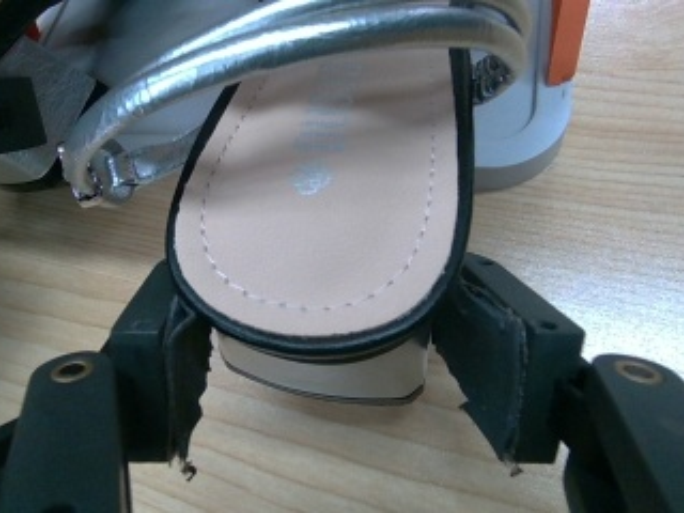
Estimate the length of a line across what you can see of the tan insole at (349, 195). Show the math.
True size ≈ 4.9 cm
Edge pixels: (184, 195), (456, 195)
Apparent size = 456 − 184 = 272 px
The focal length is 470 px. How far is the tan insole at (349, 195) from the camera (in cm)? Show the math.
Distance = focal length × true size ÷ apparent size = 470 × 4.9 ÷ 272 = 8.5 cm
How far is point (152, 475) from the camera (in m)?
0.140
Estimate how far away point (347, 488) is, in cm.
12.5
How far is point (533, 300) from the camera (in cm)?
7.4
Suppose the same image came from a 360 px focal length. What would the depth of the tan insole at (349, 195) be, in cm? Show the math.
Distance = focal length × true size ÷ apparent size = 360 × 4.9 ÷ 272 = 6.5 cm
